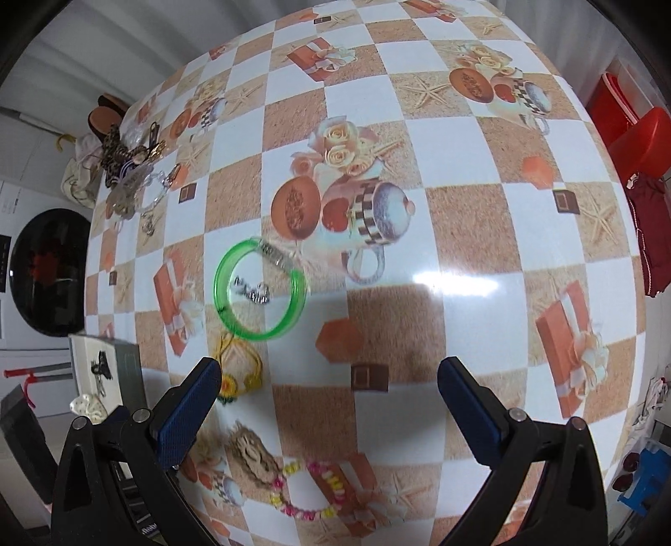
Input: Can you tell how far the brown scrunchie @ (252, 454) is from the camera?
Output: about 18.6 centimeters
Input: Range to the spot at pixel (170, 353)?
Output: about 22.1 centimeters
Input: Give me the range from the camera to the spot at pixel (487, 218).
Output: about 15.0 centimeters
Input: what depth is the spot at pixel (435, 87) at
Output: about 16.5 centimeters
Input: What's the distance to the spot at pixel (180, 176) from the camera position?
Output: about 23.9 centimeters
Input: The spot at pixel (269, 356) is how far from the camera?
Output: about 18.8 centimeters
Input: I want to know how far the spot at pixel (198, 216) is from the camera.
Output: about 22.2 centimeters
